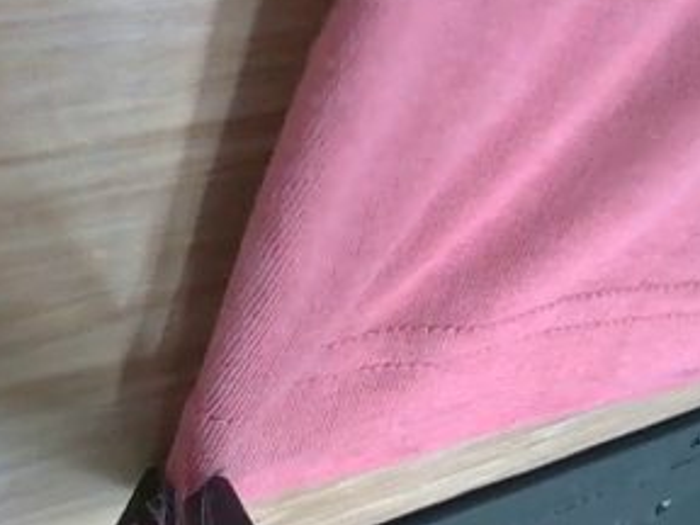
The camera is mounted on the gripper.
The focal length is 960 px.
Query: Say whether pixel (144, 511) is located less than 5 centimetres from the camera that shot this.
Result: no
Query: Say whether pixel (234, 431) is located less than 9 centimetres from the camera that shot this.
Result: no
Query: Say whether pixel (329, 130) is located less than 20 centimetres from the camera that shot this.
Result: yes
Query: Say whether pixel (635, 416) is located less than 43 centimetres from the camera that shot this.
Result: yes
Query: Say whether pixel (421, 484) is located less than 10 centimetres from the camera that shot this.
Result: no
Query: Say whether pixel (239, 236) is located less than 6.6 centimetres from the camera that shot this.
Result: no
